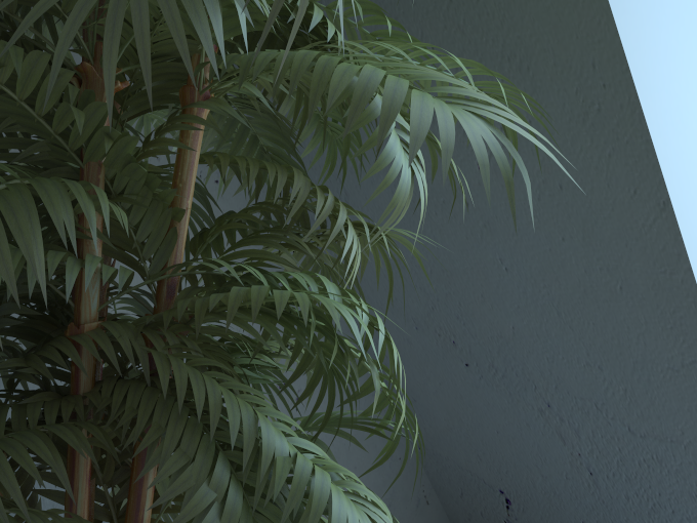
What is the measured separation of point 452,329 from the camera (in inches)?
88.9

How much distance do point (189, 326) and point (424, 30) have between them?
0.99m

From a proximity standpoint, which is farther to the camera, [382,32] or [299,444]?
[382,32]

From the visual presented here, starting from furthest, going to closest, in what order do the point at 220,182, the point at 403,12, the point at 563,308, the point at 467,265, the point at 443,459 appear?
the point at 443,459, the point at 467,265, the point at 563,308, the point at 403,12, the point at 220,182

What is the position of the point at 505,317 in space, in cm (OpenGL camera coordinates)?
(36, -13, -208)

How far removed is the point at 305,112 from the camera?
1.14 meters

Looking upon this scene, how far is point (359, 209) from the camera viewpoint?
2.24 meters

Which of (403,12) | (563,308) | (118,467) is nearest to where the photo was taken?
(118,467)

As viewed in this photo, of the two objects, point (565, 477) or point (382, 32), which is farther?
point (565, 477)

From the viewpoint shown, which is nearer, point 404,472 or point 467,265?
point 467,265

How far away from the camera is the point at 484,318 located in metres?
2.14

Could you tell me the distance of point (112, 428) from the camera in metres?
0.88

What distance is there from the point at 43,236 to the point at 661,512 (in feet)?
5.39

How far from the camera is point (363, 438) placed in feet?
8.64

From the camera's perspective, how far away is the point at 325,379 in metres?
1.05

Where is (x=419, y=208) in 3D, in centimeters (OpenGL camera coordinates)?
(16, 12, -207)

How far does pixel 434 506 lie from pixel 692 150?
1.59 metres

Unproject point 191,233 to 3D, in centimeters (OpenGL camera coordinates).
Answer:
(-39, 7, -225)

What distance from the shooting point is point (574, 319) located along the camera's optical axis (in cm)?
193

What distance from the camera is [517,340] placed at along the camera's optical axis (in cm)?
210

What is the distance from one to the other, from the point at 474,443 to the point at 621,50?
1.33 m

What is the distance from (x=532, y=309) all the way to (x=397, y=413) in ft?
3.09

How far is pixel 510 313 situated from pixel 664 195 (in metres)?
0.57
